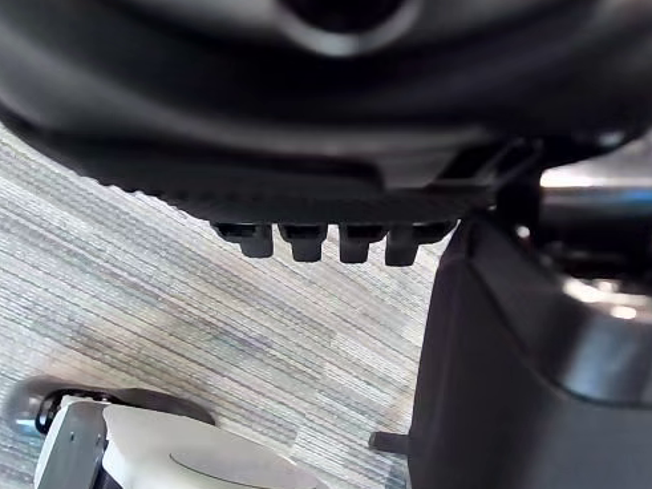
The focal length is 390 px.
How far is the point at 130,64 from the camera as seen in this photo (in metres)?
0.044

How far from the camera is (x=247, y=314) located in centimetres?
44.9

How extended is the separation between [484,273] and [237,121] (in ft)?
0.117

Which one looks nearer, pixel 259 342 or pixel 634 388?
pixel 634 388

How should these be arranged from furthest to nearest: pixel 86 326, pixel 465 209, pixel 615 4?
pixel 86 326
pixel 465 209
pixel 615 4

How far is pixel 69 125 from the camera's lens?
5.2 centimetres

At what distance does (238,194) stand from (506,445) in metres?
0.051

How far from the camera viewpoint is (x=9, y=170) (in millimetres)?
401

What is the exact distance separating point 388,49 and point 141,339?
16.90 inches

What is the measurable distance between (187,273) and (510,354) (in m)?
0.429

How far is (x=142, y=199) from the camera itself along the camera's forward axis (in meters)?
0.437

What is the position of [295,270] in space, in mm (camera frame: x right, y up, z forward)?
(-38, -32, 483)

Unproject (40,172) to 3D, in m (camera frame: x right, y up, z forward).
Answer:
(-0.285, 0.071, 0.409)

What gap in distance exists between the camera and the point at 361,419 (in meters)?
0.474

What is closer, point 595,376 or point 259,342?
point 595,376

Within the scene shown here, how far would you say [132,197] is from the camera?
1.422 feet

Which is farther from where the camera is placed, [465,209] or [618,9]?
[465,209]

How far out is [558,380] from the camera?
0.126 feet

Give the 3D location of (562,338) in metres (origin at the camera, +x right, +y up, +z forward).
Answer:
(0.024, -0.009, 0.039)

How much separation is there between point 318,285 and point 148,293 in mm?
192

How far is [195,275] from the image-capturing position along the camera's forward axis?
43.8cm

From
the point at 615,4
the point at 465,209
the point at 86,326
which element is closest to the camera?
the point at 615,4

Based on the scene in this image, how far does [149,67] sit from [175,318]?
1.356 ft
